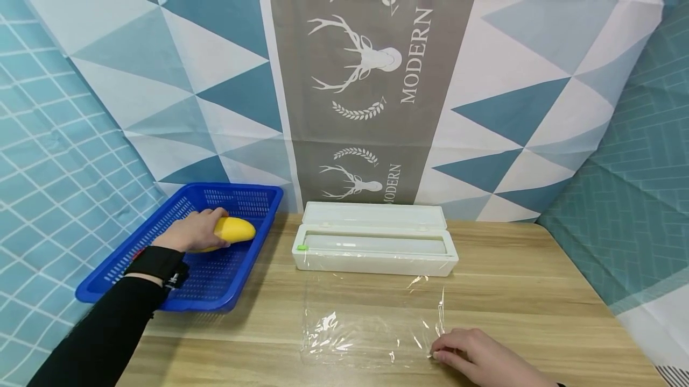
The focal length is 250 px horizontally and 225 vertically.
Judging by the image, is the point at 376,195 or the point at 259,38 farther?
the point at 376,195

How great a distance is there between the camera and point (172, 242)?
41.0 centimetres

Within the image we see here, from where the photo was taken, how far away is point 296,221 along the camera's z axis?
696 mm

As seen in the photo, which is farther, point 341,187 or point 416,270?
point 341,187

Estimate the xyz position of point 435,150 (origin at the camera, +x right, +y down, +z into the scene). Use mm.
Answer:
(183, -103, 537)

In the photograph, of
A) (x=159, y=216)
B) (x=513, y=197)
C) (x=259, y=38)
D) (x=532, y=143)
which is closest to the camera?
(x=259, y=38)

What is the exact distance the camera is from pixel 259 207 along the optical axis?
0.677 meters

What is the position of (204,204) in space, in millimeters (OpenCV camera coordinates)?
(-400, 35, 683)

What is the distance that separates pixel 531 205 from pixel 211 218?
0.750 meters

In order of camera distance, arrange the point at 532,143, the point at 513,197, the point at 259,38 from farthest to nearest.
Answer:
the point at 513,197 → the point at 532,143 → the point at 259,38

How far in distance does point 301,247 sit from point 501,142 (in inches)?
18.53

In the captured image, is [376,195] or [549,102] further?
[376,195]

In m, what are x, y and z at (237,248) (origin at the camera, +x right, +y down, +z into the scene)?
(-0.266, 0.145, 0.590)

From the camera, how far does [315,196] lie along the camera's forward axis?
2.185 feet

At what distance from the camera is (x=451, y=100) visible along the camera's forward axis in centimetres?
46.0

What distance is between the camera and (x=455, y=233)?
0.679 metres

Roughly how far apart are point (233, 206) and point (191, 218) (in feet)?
0.609

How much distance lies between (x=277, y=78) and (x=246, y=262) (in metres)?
0.376

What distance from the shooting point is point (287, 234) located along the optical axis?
65.3 centimetres

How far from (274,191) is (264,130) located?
173mm

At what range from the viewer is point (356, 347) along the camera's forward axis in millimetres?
440

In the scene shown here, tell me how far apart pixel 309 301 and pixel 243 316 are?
4.93 inches

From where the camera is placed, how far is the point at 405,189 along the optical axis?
2.031ft
